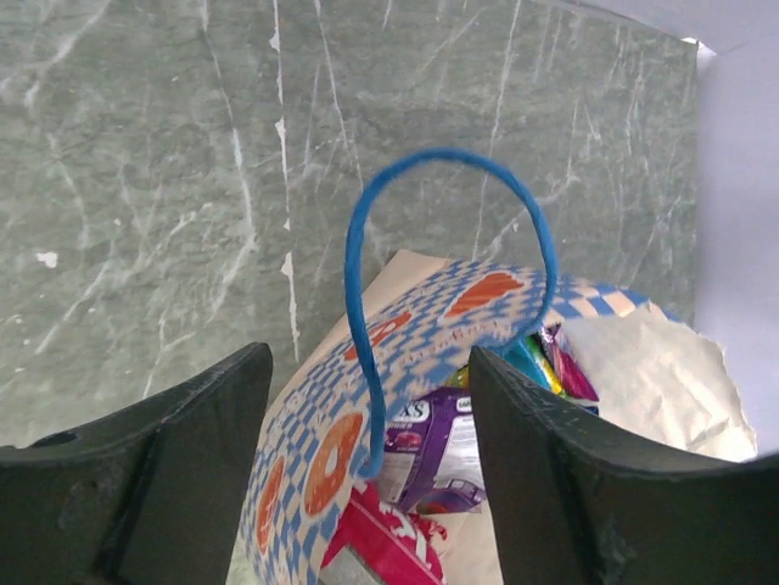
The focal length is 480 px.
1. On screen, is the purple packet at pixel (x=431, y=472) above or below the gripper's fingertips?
below
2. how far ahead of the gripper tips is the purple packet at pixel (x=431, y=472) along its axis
0.044m
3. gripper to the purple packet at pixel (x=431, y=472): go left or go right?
right
